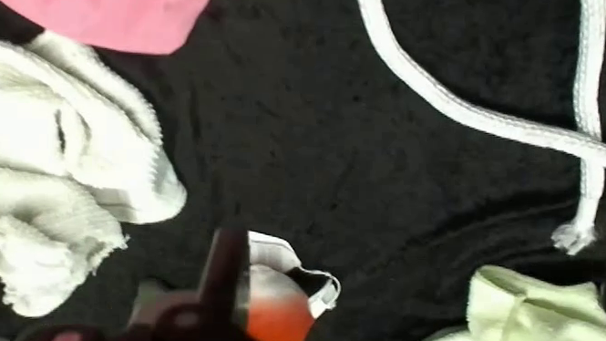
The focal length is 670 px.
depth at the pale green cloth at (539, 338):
45 cm
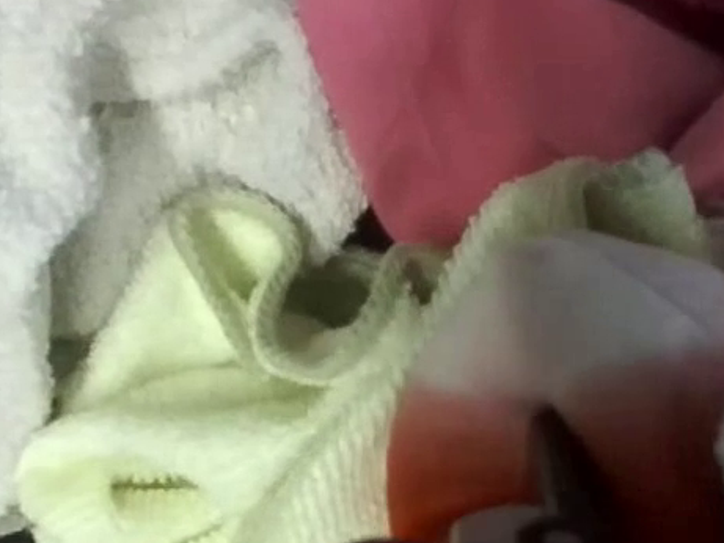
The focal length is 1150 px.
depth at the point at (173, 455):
23 cm
